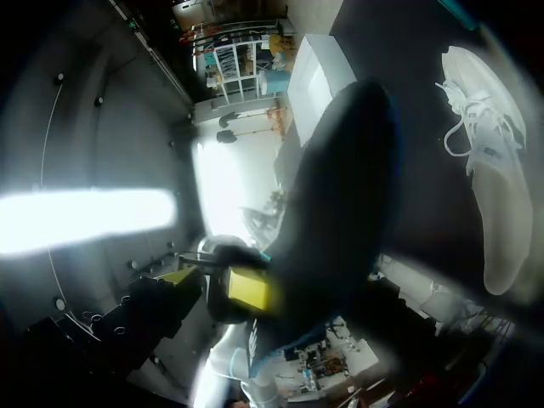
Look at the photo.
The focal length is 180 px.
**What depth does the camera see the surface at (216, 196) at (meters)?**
4.534 meters.

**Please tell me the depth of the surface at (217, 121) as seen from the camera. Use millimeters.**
4420 millimeters.

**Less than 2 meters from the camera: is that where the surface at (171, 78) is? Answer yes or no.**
No.

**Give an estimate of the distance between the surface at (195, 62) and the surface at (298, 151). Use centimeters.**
447.4 centimeters.

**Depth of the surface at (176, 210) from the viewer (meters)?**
4.327 meters.

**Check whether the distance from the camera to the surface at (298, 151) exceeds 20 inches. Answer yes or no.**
Yes.

